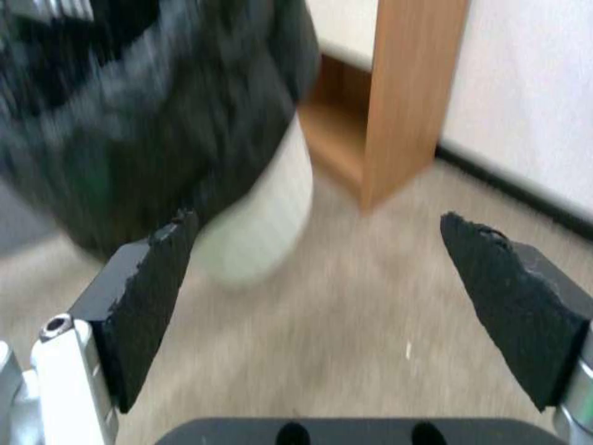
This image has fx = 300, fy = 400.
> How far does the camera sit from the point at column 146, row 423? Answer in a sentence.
The distance from the camera to the point at column 146, row 423 is 44.4 cm.
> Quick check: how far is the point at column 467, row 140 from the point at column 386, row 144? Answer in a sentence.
The segment joining the point at column 467, row 140 and the point at column 386, row 144 has a length of 26.4 cm.
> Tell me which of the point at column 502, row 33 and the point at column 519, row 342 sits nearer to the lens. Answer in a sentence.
In the depth comparison of the point at column 502, row 33 and the point at column 519, row 342, the closer one is the point at column 519, row 342.
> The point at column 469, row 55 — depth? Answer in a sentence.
Measured from the camera, the point at column 469, row 55 is 75.3 cm away.
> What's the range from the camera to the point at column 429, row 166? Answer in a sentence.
The photo places the point at column 429, row 166 at a depth of 81.3 cm.
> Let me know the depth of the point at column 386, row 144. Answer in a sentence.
Measured from the camera, the point at column 386, row 144 is 73.4 cm away.
